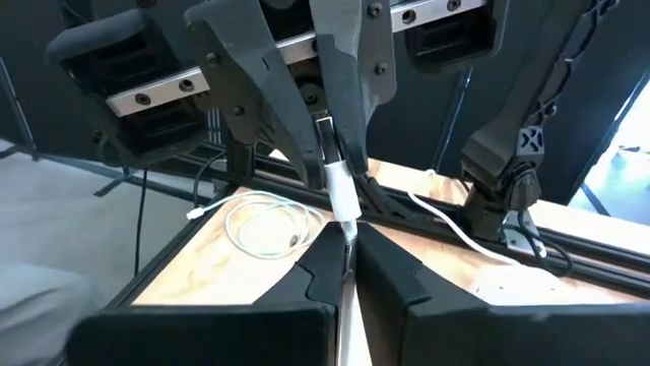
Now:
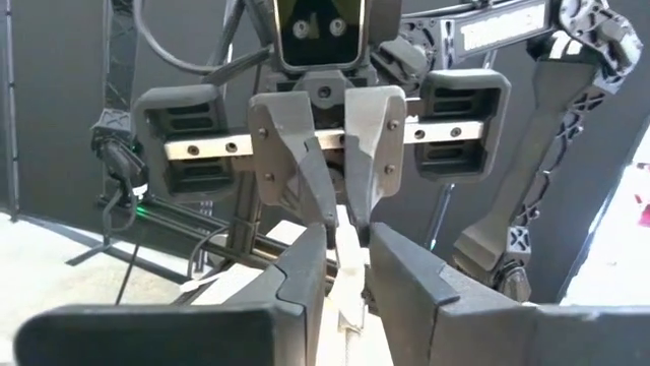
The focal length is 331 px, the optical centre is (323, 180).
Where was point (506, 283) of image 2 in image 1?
[514, 187]
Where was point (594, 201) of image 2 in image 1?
[625, 85]
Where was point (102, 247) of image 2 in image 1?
[123, 177]
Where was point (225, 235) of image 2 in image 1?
[225, 160]
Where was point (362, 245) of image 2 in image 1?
moved
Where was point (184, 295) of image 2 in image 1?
[191, 222]
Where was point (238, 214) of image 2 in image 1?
[232, 137]
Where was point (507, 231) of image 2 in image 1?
[518, 133]
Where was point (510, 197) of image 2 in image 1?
[525, 93]
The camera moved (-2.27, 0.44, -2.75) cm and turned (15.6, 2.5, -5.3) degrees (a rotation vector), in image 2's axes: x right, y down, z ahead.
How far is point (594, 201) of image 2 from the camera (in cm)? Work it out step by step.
Same point in image 1: (625, 85)
Lens distortion: small
Corrected for the turn = (625, 85) rotated by (-15.6, -2.5, 5.3) degrees = (595, 205)
Shift in y = 205 - 201 = 4 px, too small to triangulate
Estimated depth: about 105.5 cm
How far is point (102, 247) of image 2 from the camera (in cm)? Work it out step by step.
Same point in image 1: (123, 177)
Lens distortion: small
Corrected for the turn = (123, 177) rotated by (-15.6, -2.5, 5.3) degrees = (94, 250)
Shift in x = 94 - 102 = -8 px, too small to triangulate
Estimated depth: about 177.3 cm
